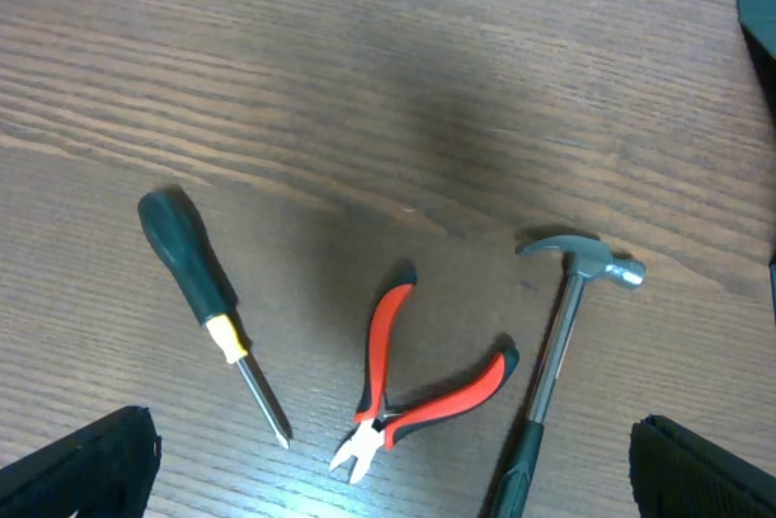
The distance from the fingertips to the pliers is 156mm.
